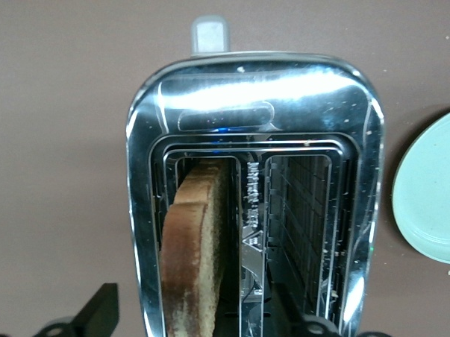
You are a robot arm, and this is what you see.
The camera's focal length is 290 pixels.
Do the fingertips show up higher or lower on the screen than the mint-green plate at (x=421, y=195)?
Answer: lower
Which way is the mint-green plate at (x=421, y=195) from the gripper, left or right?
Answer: right
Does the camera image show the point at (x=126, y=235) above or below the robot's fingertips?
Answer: above
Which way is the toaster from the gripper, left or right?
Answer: right
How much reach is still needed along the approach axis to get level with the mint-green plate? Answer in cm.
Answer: 18.7 cm
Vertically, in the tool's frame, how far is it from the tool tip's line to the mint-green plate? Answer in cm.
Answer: up: 3.0 cm
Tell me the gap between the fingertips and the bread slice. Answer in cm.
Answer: 3.9 cm
